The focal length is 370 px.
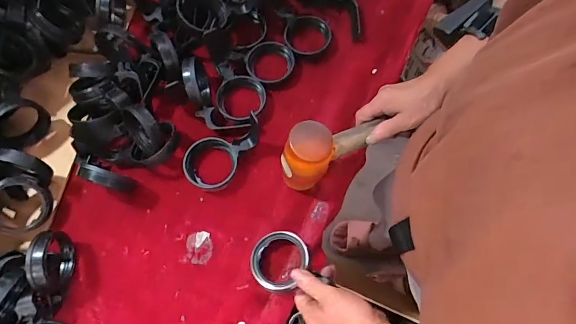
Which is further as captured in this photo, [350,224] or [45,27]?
[350,224]

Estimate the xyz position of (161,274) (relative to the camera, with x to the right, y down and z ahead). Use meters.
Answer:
(-0.161, 0.143, 0.468)

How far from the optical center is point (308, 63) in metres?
0.555

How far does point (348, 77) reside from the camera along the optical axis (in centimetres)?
54.7

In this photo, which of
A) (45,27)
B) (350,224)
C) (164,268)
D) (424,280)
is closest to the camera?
(424,280)

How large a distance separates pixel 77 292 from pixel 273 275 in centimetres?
24.3

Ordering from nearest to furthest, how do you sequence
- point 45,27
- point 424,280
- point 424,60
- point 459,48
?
point 424,280
point 459,48
point 45,27
point 424,60

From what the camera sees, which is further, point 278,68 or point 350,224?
point 350,224

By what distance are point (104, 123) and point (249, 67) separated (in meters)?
0.219

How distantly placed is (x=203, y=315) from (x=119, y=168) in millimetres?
233

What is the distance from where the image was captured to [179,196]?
1.652ft

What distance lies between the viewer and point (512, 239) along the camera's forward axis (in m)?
0.227

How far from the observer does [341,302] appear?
0.392 metres

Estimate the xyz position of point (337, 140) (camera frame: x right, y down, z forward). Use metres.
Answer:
(0.061, -0.027, 0.453)

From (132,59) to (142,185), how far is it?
0.191m

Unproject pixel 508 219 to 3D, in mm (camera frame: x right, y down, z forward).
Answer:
(137, 36, 228)

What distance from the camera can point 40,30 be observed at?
1.698ft

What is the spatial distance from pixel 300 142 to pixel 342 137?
6.2 cm

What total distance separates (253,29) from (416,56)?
1.965 ft

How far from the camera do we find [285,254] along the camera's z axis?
1.531 ft

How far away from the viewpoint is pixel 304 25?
0.557 metres

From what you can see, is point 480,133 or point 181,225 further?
point 181,225

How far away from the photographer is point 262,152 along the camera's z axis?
1.667 feet
